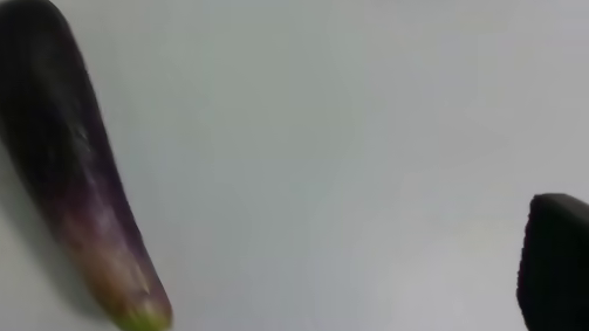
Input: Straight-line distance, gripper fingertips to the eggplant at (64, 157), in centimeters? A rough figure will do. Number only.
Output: 17
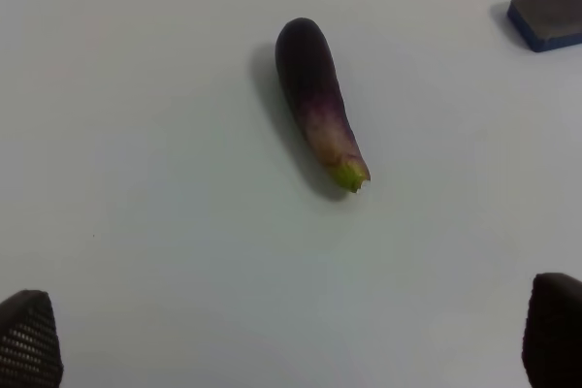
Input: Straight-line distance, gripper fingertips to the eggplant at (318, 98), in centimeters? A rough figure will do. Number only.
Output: 31
